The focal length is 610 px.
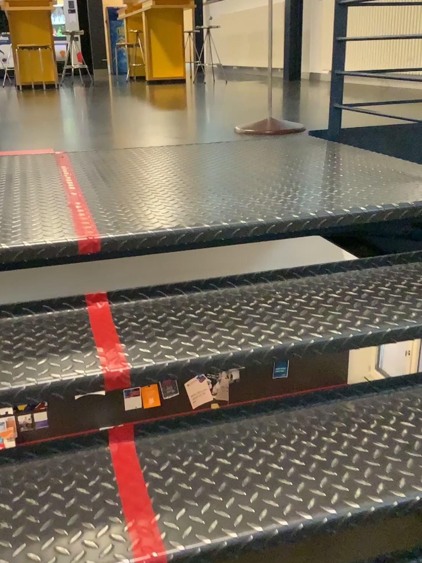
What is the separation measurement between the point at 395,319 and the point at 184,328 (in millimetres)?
457

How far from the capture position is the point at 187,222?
144cm

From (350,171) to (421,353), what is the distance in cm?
75

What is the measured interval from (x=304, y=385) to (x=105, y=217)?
0.64m

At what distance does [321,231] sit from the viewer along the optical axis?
1572mm

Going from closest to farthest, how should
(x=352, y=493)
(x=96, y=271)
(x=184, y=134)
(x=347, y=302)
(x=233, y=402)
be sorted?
(x=352, y=493)
(x=233, y=402)
(x=347, y=302)
(x=96, y=271)
(x=184, y=134)

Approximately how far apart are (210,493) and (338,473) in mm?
238

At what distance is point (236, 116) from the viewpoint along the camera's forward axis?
316 cm

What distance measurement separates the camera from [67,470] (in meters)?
1.11

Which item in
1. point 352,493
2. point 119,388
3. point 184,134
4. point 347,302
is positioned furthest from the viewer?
point 184,134

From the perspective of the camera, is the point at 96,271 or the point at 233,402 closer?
the point at 233,402

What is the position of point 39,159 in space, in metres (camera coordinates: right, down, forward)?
(-0.62, -0.44, 2.19)

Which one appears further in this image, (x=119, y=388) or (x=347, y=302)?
(x=347, y=302)

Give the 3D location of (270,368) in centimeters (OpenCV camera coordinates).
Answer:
(12, 18, 124)

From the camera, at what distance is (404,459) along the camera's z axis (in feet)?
3.72

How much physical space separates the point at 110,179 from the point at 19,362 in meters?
0.88

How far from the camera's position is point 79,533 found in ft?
3.19

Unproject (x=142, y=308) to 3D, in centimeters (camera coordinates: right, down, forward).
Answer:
(-16, 6, 138)

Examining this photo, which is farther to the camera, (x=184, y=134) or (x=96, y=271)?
(x=184, y=134)

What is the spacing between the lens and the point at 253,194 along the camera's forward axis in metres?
1.69

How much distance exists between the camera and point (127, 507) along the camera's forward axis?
3.35ft

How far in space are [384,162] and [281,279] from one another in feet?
2.37

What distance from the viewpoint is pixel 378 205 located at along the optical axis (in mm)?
1555
